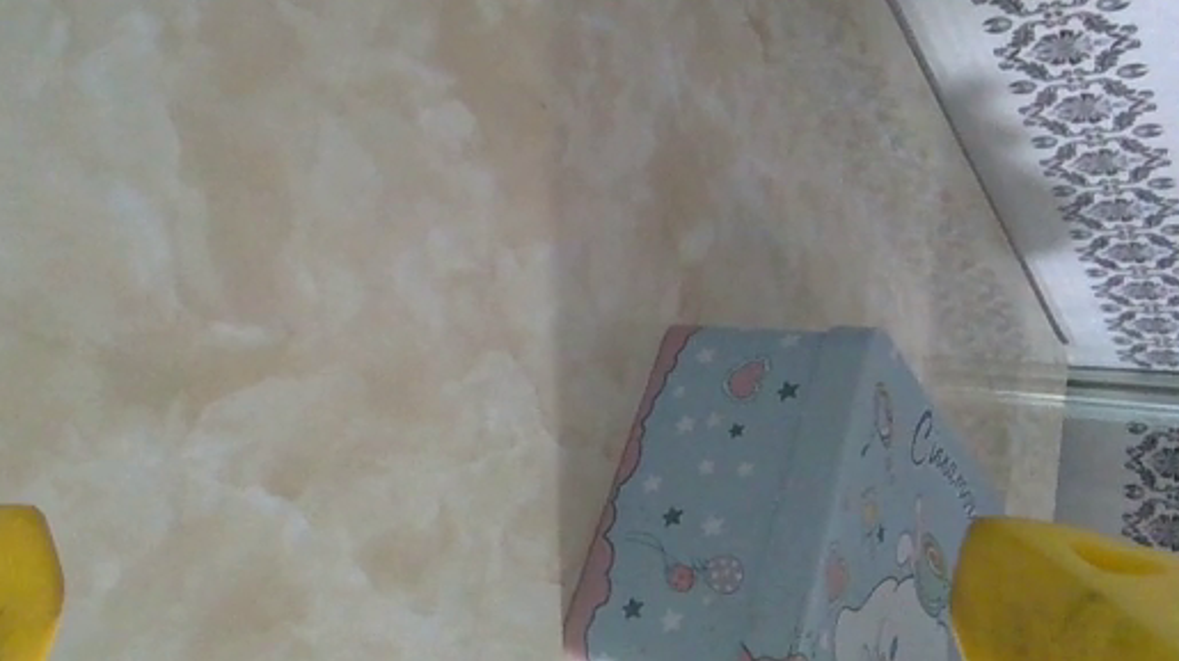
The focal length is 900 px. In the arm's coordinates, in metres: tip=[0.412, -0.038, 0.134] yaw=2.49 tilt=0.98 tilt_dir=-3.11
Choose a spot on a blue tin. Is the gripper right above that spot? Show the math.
Blue tin: pixel (765, 588)
Spot straight below the gripper: (36, 440)
Error right in the picture ≈ 0.174 m
Error up in the picture ≈ -0.052 m
Picture right, in the arm's axes = (cos(yaw), sin(yaw)) = (cos(2.49), sin(2.49)) = (-0.795, 0.606)
Picture up, in the arm's axes = (-sin(yaw), cos(yaw)) = (-0.606, -0.795)
Move = error right × picture right + error up × picture up = 0.174 × (-0.795, 0.606) + (-0.052) × (-0.606, -0.795) = (-0.107, 0.147) m
New position = tip + move = (0.412, -0.038) + (-0.107, 0.147) = (0.305, 0.109) m
Distance to move = √((-0.107)² + 0.147²) = 0.182 m
Lined up (within 0.02 m)? 0.182 ≥ 0.02, so no
